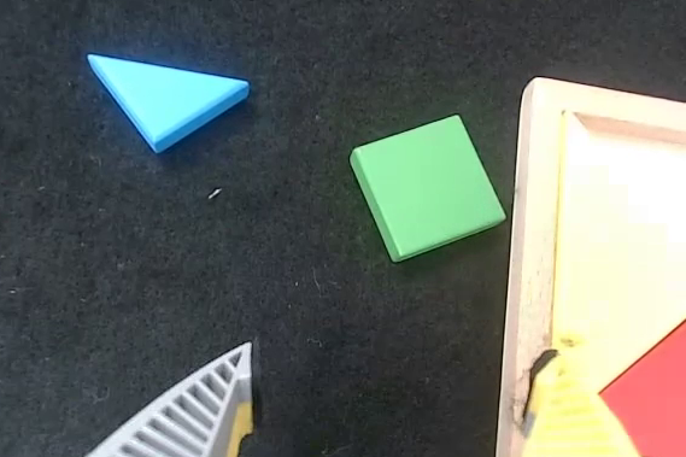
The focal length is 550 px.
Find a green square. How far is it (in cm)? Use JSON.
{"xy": [429, 183], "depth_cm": 15.9}
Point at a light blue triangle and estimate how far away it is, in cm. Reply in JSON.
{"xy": [170, 95], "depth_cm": 15.9}
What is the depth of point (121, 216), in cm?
15.9
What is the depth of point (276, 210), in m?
0.163
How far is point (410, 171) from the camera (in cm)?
15.9
